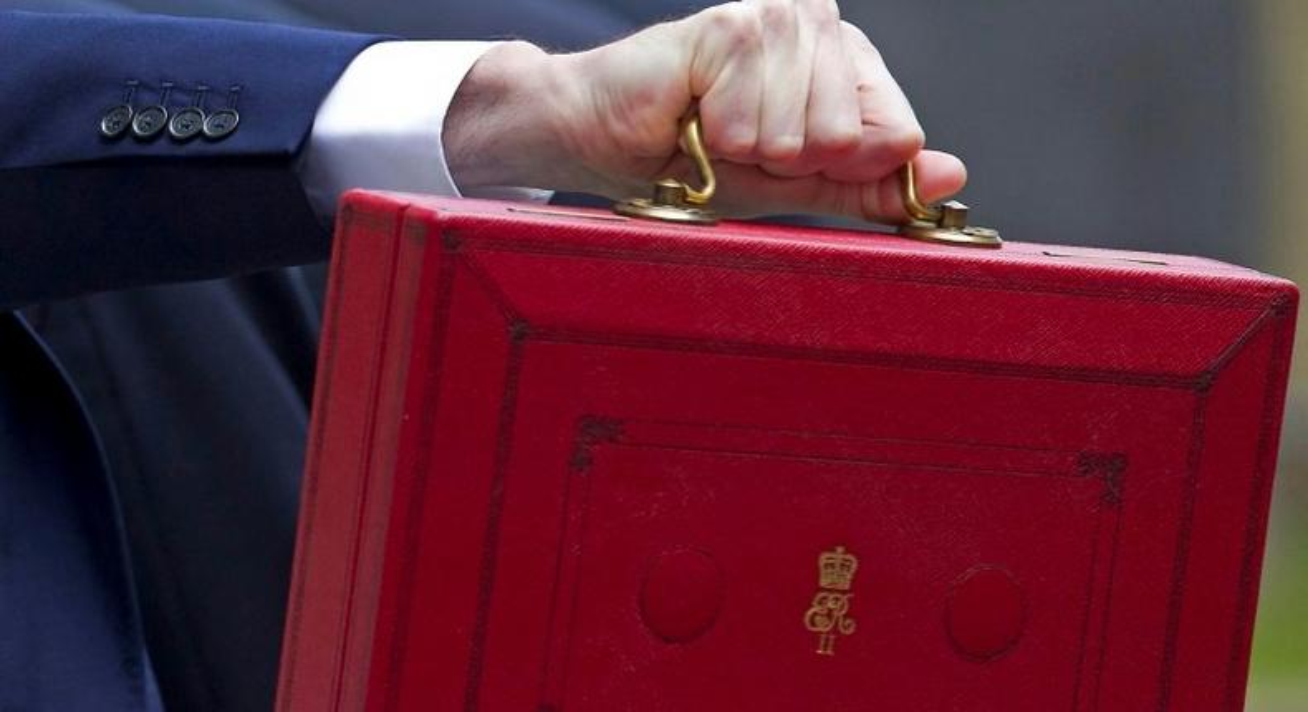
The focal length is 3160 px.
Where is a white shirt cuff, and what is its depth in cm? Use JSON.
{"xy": [393, 125], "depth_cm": 133.9}
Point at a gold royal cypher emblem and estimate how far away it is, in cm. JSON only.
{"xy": [831, 600], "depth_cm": 119.6}
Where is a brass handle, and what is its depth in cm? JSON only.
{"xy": [699, 199], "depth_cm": 124.1}
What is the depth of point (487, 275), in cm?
115.4
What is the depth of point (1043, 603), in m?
1.22
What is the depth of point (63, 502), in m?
1.45
